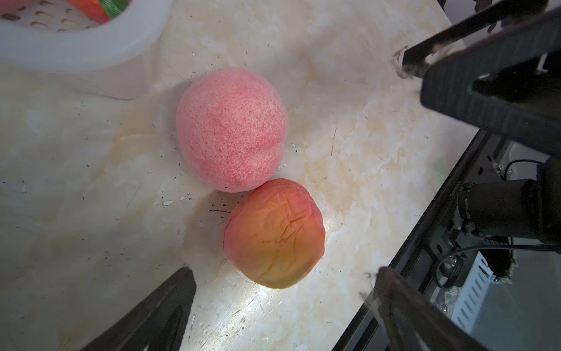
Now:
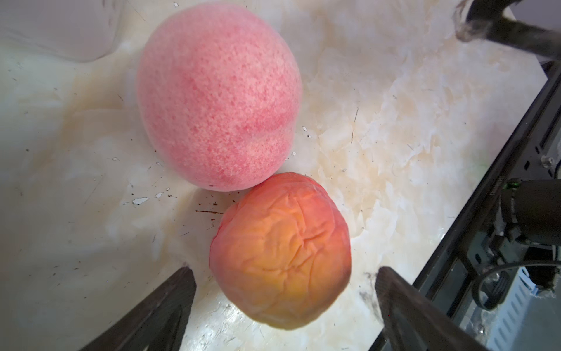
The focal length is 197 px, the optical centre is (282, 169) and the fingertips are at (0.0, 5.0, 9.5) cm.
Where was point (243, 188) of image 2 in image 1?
[247, 189]
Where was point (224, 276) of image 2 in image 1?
[236, 249]
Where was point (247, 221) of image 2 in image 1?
[251, 211]
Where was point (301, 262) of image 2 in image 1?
[288, 236]
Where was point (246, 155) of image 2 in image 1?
[251, 166]
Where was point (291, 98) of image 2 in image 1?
[280, 128]
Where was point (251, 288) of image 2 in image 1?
[255, 255]
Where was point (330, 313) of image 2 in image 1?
[316, 292]
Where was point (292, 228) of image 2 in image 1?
[281, 214]
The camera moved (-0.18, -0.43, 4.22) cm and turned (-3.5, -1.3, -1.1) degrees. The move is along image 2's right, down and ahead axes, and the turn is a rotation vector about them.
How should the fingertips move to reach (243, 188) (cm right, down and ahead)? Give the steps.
Match in image 1: (247, 189)
Lens distortion: small
Corrected for the turn = (247, 189) rotated by (3.5, 1.3, 1.1) degrees = (251, 176)
Shift in y = 176 - 188 = -12 px
Pixels from centre = 176 - 169 = 7 px
Depth = (focal length * move down - pixels from centre * move ahead) / shift = (197 * (-0.43) - 7 * 4.22) / (-12) = (-84.71 - 29.54) / (-12) = -114.25 / (-12) = 9.5 cm
Right of the camera = (x - centre x) * depth / focal length = (243 - 282) * 9.5 / 197 = -1.9 cm
Down from the camera = (y - centre y) * depth / focal length = (188 - 169) * 9.5 / 197 = 0.9 cm
Offset = (right, down, depth) - fingertips = (-1.9, 0.9, 9.5) - (0.0, 5.0, 9.5) = (-1.9, -4.1, 0.0) cm
Is that point where the fingertips would close? no
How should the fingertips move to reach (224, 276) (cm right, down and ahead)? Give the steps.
Match in image 1: (236, 249)
Lens distortion: small
Corrected for the turn = (236, 249) rotated by (3.5, 1.3, 1.1) degrees = (240, 234)
Shift in y = 234 - 276 = -42 px
Pixels from centre = 234 - 169 = 65 px
Depth = (focal length * move down - pixels from centre * move ahead) / shift = (197 * (-0.43) - 65 * 4.22) / (-42) = (-84.71 - 274.3) / (-42) = -359.01 / (-42) = 8.5 cm
Right of the camera ≈ -2.5 cm
Down from the camera ≈ 4.4 cm
Offset = (right, down, depth) - fingertips = (-2.5, 4.4, 8.5) - (0.0, 5.0, 9.5) = (-2.5, -0.6, -1.0) cm
Is that point where the fingertips would close? maybe
